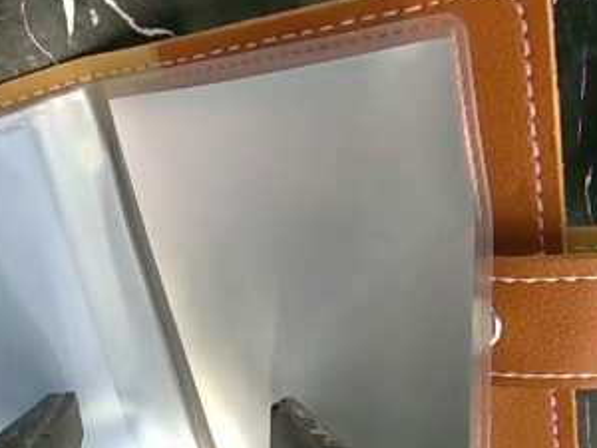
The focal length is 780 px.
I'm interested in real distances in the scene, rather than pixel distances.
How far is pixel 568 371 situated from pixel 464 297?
2.0cm

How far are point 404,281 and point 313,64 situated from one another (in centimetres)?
3.5

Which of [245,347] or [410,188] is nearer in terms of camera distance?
[410,188]

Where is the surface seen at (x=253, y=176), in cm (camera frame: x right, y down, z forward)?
(-0.8, -0.8, 12.8)

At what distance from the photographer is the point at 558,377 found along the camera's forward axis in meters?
0.122

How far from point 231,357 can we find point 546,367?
56 mm

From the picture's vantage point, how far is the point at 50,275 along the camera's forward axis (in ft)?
0.460

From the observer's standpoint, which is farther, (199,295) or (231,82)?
(199,295)

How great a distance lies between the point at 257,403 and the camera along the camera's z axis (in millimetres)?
149

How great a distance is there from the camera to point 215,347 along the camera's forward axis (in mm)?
149

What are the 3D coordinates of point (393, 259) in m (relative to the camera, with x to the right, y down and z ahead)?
(0.014, 0.006, 0.122)

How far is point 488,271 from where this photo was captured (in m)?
0.119

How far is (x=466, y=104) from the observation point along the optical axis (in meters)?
0.113

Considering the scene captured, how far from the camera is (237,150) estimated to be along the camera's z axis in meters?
0.127

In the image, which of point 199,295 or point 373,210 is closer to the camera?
point 373,210

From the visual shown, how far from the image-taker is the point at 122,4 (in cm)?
14.1

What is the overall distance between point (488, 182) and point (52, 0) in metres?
0.079

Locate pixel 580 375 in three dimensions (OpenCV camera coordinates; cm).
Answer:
(4.2, 2.3, 12.2)

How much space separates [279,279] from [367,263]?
0.017 m

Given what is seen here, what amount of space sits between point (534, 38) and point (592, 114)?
0.320ft

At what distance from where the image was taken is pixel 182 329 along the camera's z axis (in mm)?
151
